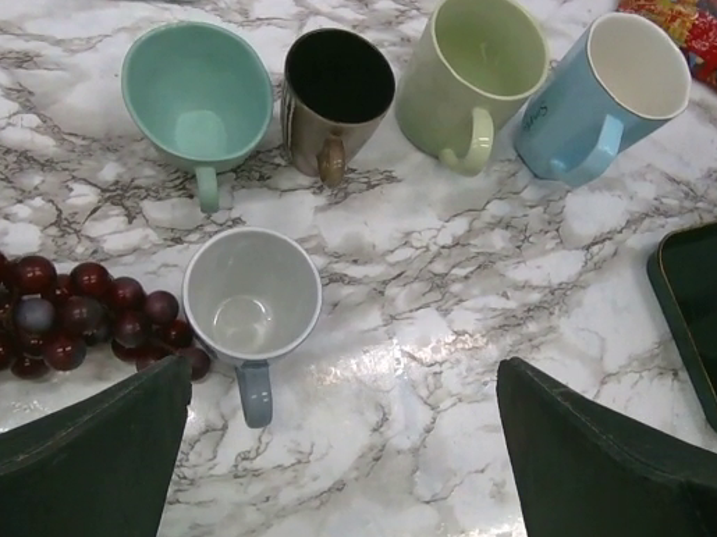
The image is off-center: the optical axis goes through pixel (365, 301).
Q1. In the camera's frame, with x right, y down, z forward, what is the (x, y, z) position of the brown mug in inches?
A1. [-0.7, -5.6, 14.2]

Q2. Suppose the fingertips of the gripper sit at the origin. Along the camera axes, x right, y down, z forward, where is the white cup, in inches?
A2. [-2.5, -1.1, 7.5]

